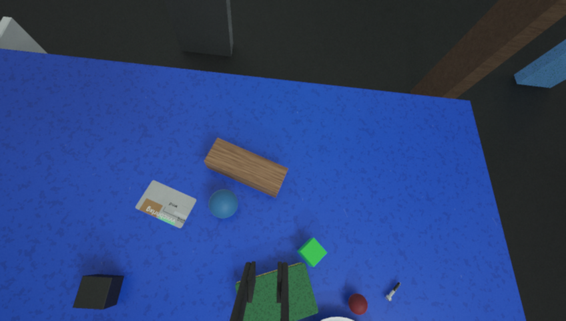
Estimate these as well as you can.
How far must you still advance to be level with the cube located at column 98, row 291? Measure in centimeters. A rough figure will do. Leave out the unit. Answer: 19
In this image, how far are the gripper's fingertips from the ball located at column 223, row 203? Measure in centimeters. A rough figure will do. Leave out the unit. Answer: 28
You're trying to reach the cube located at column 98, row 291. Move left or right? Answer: left
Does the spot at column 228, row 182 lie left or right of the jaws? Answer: left
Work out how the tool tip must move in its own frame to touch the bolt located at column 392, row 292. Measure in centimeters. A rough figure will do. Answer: 19 to the right, 20 down and 26 forward
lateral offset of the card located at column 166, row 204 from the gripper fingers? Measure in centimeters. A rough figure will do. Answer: 19 to the left
